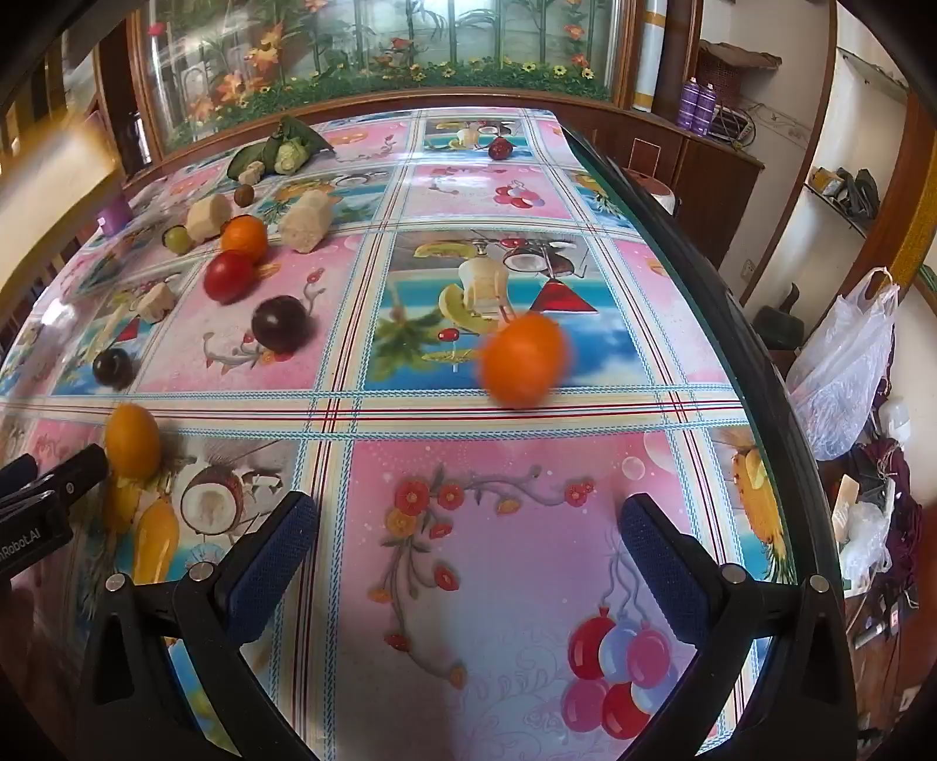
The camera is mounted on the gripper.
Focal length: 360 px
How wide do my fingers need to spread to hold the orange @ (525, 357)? about 3.5 centimetres
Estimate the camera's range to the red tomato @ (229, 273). about 16.4 centimetres
